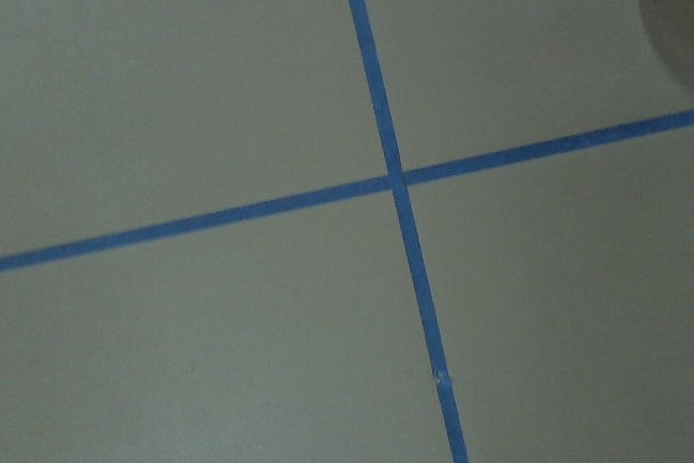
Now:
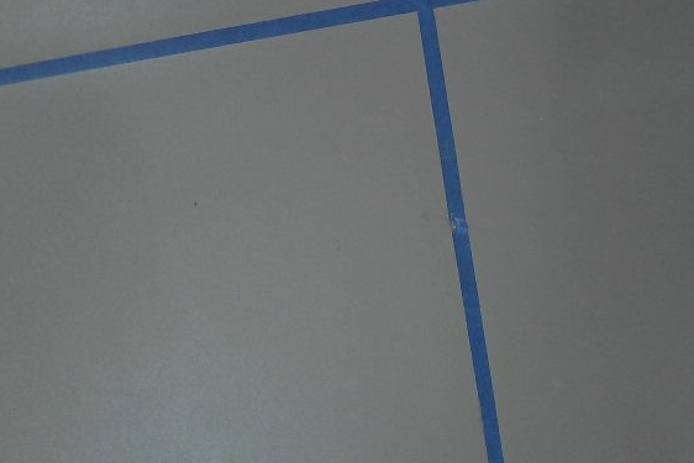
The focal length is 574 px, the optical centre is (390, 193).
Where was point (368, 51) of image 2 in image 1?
[349, 226]
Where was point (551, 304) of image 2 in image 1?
[531, 448]
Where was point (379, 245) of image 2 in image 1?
[369, 401]
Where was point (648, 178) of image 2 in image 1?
[615, 331]
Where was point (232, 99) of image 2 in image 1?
[226, 275]
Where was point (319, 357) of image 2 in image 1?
out of view
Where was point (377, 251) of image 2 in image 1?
[367, 406]
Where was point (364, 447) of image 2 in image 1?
out of view
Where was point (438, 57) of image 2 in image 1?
[414, 229]
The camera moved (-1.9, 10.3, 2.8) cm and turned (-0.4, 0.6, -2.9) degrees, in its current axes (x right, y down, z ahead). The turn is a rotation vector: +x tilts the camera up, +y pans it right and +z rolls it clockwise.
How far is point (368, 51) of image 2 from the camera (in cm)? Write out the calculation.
In image 1: (349, 226)
Lens distortion: small
Without the rotation = (349, 226) rotated by (0.4, -0.6, 2.9) degrees = (341, 220)
Shift in y = 220 - 51 = 169 px
Pixels from centre = 220 - 193 = 27 px
Depth = (focal length * move down - pixels from centre * move ahead) / shift = (574 * 10.3 - 27 * 2.8) / 169 = (5912.2 - 75.6) / 169 = 5836.6 / 169 = 34.5 cm
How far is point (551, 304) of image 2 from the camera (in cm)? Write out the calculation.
In image 1: (531, 448)
Lens distortion: small
Without the rotation = (531, 448) rotated by (0.4, -0.6, 2.9) degrees = (511, 449)
Shift in y = 449 - 304 = 145 px
Pixels from centre = 449 - 193 = 256 px
Depth = (focal length * move down - pixels from centre * move ahead) / shift = (574 * 10.3 - 256 * 2.8) / 145 = (5912.2 - 716.8) / 145 = 5195.4 / 145 = 35.8 cm
